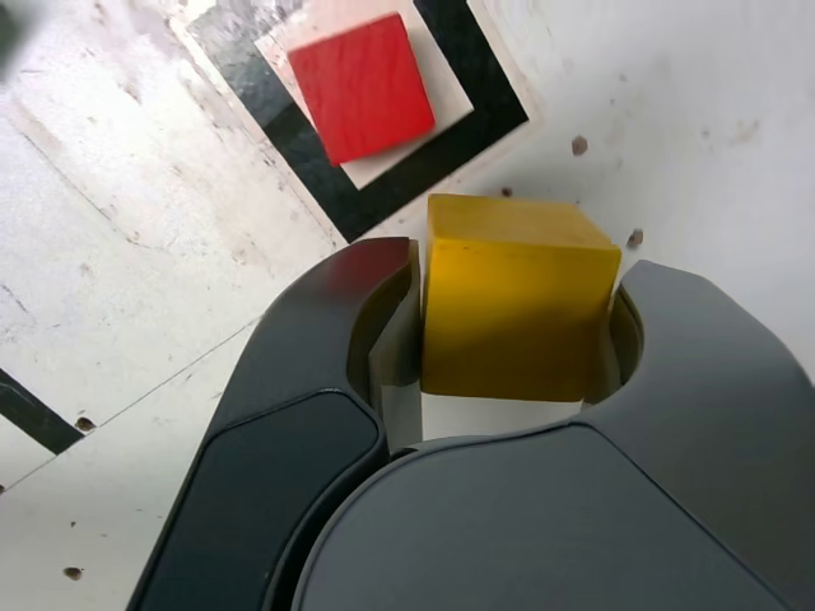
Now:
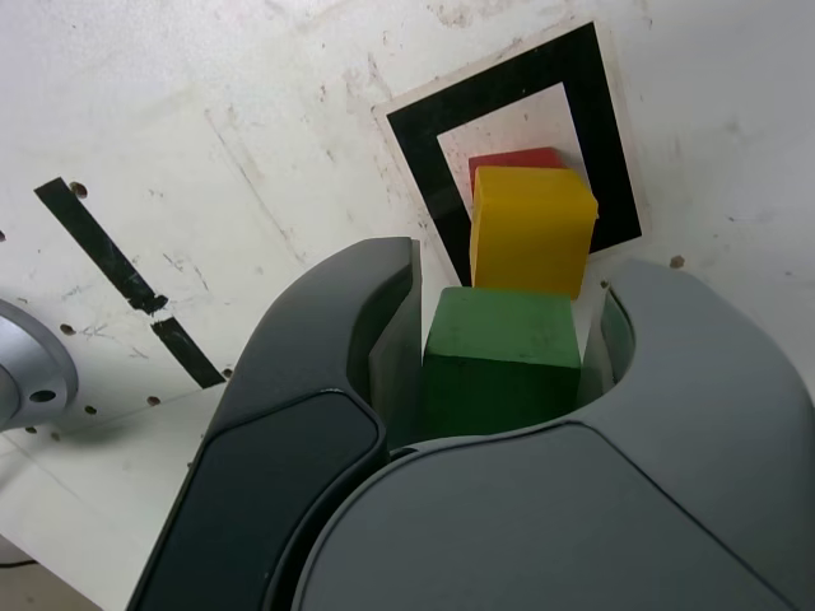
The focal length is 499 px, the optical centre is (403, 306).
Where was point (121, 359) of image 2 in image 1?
out of view
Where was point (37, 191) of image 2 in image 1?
out of view
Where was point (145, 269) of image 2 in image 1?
out of view
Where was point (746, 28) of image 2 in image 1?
out of view
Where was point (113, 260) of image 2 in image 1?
out of view
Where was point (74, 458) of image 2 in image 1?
out of view
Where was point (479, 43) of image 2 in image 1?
out of view
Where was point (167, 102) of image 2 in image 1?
out of view
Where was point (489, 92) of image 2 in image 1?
out of view
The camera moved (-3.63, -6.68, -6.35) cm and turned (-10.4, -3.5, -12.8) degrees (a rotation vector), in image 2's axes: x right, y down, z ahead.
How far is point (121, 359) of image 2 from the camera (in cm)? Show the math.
In image 1: out of view, so can't triangulate
Depth by eye ≈ 32.9 cm
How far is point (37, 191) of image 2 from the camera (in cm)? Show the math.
In image 1: out of view, so can't triangulate
Depth by eye ≈ 26.9 cm
